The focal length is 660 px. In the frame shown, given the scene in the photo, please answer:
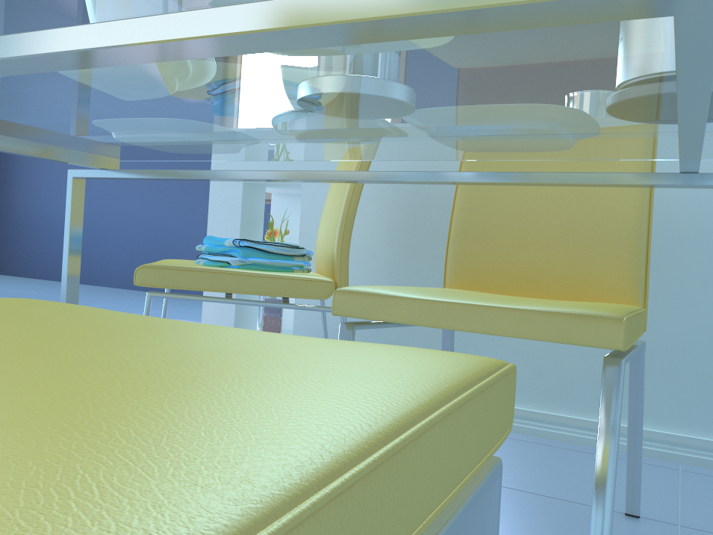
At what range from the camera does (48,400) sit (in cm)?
23

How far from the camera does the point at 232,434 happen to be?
19 cm

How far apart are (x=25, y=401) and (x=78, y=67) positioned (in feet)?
0.87

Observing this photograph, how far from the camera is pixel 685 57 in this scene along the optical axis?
371 millimetres

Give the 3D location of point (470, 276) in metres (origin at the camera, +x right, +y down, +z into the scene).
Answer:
(0.21, 0.02, 1.24)

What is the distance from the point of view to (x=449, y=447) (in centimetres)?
26

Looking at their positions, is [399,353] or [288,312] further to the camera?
[288,312]

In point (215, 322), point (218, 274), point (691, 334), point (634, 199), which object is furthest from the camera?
point (215, 322)

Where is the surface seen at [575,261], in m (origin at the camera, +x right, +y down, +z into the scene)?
(0.38, -0.01, 1.15)

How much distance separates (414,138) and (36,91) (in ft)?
1.42

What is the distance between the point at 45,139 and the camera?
1.06 metres

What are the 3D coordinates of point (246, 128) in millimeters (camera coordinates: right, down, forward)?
(-139, -176, 832)

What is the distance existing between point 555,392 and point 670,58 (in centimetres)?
130

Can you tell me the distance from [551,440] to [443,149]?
1.00m

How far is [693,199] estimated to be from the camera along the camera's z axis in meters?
1.51

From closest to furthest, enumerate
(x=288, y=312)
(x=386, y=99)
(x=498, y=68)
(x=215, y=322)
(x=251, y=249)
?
(x=498, y=68), (x=386, y=99), (x=251, y=249), (x=215, y=322), (x=288, y=312)

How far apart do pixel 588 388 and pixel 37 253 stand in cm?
528

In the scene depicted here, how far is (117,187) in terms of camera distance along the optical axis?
5280 mm

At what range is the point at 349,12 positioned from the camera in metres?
0.30

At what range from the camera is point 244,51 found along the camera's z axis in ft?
1.18

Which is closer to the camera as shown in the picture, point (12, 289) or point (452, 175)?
point (452, 175)

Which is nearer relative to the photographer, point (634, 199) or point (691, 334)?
point (634, 199)

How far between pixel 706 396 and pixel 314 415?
153cm
